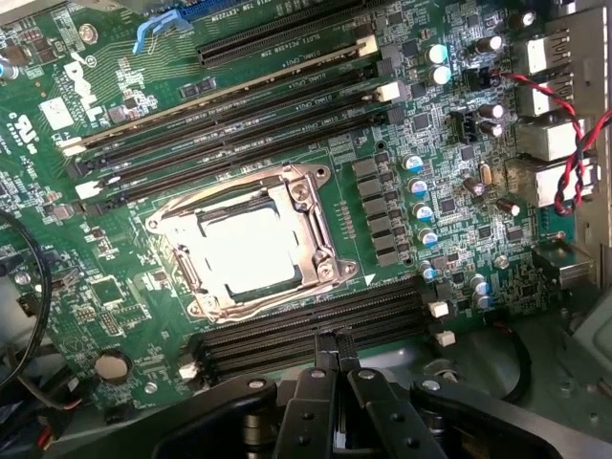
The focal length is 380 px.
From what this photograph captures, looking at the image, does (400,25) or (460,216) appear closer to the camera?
(400,25)

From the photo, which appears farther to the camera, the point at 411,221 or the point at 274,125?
the point at 411,221

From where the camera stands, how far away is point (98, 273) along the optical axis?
0.706 ft

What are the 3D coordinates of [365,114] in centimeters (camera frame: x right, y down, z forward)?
(2.9, -5.7, 18.0)

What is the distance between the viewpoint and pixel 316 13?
0.158 metres

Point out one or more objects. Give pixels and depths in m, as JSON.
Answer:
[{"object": "cpu", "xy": [247, 250], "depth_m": 0.199}, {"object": "green motherboard", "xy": [115, 316], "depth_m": 0.226}]

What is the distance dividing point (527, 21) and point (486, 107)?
36mm

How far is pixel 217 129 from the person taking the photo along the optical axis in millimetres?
182

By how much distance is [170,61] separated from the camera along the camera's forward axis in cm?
17.3

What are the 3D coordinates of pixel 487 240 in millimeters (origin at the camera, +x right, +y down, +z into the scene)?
(99, 4, 204)

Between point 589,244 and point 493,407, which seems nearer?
point 493,407

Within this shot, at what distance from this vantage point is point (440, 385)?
0.324 ft

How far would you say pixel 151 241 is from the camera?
207mm

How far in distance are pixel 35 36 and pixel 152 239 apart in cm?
10.7

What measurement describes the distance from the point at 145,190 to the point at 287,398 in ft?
0.445

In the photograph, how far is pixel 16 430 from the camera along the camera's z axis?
0.260 metres

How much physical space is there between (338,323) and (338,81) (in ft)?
0.431

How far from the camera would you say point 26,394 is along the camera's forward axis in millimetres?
262
